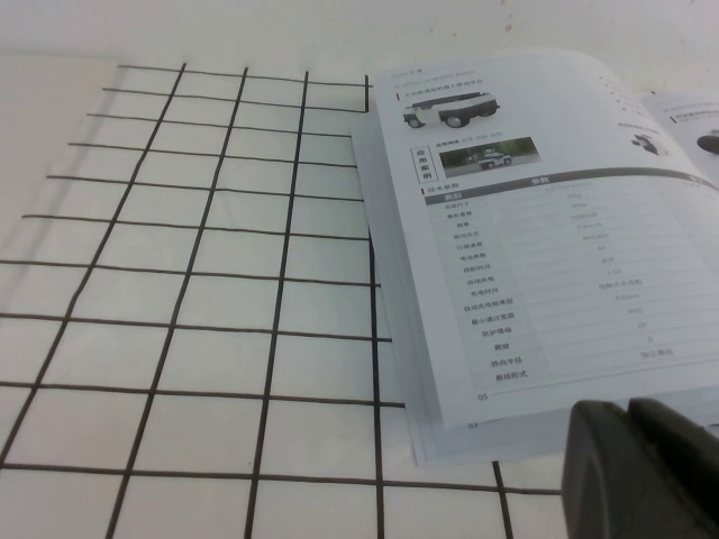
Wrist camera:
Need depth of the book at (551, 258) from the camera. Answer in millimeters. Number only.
311
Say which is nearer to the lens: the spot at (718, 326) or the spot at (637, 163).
spot at (718, 326)
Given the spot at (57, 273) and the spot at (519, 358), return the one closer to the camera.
spot at (519, 358)
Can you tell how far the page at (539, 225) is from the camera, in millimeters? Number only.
327
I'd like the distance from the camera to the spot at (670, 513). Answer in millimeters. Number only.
78
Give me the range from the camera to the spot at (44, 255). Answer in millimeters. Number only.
338
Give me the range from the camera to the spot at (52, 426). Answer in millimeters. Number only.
268
